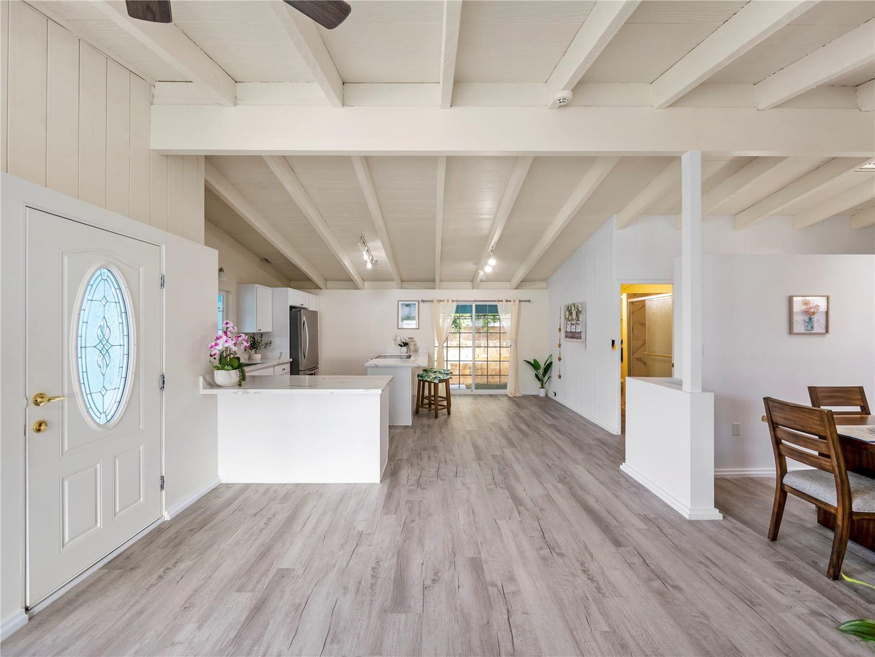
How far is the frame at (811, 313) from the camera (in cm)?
346.4
